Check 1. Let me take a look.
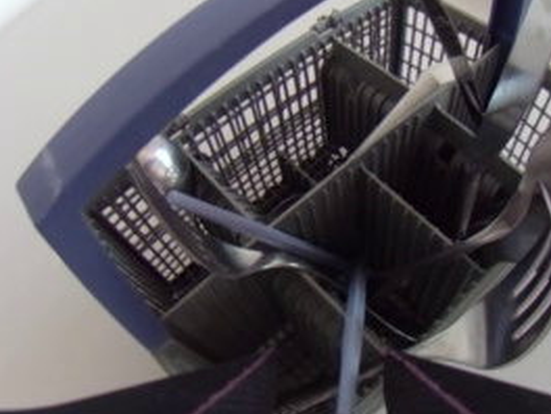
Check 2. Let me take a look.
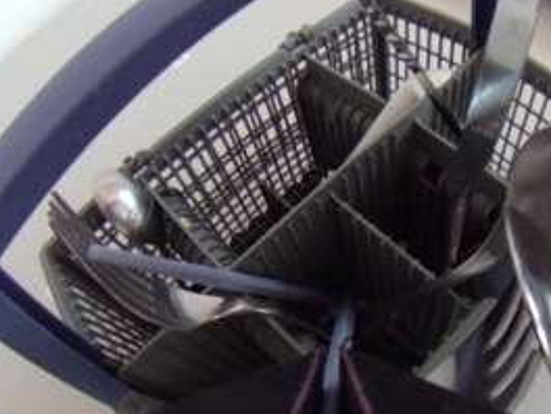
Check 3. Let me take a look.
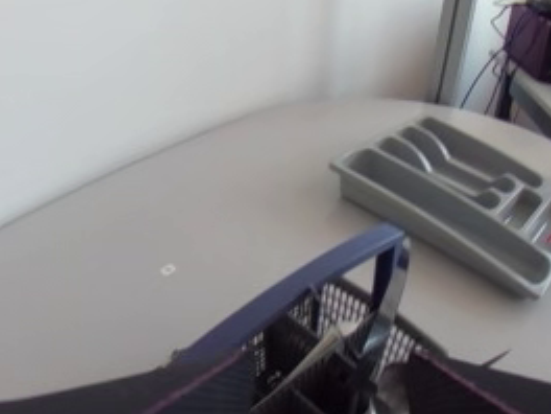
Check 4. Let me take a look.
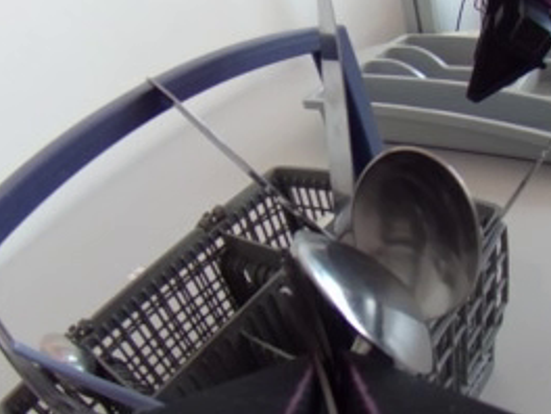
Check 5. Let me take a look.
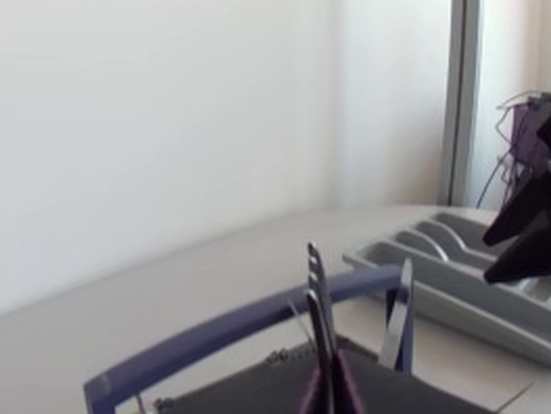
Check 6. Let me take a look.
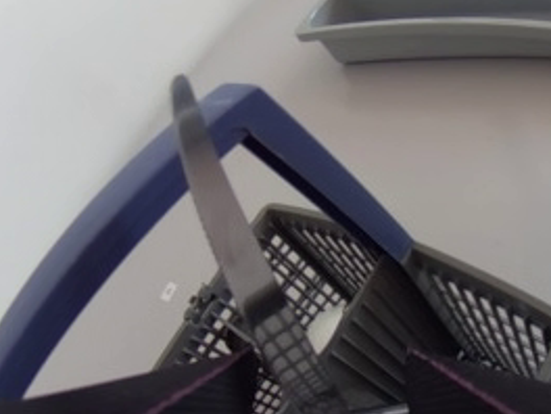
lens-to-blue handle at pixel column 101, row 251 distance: 4 in
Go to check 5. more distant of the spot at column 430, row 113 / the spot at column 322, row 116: The spot at column 430, row 113
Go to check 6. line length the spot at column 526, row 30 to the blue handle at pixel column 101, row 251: 13 in
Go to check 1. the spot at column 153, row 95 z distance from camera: 4 in
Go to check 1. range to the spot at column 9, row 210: 14 in
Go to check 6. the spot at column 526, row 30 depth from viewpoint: 12 in
